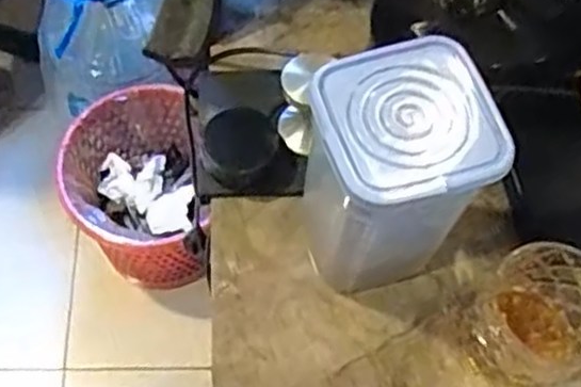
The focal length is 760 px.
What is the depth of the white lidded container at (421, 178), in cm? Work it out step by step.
Edges: (408, 41), (408, 278)
Actual span ≈ 16.9 cm
Span in the image = 278 - 41 = 237 px
Depth = focal length * actual span / span in the image = 760 * 16.9 / 237 = 54.2 cm
